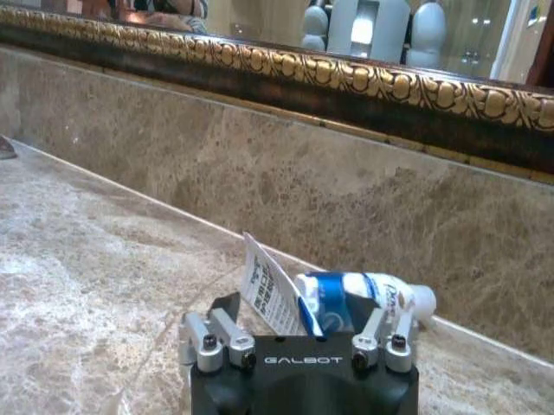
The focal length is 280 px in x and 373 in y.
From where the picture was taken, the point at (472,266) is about 278 mm away.
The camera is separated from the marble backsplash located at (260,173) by 348 mm.
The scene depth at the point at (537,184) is 251 mm.
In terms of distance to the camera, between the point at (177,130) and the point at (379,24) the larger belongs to the point at (379,24).
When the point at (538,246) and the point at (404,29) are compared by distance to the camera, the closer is the point at (538,246).
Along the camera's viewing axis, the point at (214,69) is 345 mm out.
